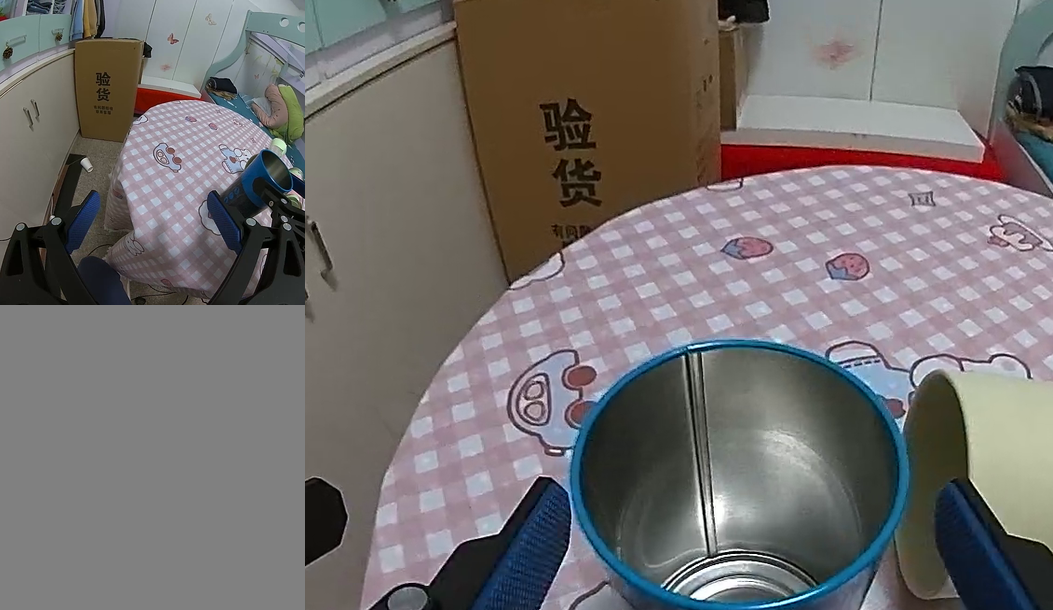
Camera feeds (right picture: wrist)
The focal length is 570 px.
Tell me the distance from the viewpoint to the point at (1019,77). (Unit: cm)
130.6cm
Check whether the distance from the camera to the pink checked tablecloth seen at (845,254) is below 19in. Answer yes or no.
yes
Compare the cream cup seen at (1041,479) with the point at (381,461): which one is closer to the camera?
the cream cup seen at (1041,479)
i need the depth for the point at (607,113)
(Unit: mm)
1004mm
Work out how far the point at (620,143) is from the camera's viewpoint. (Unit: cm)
103.6cm
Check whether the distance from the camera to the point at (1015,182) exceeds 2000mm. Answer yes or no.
no
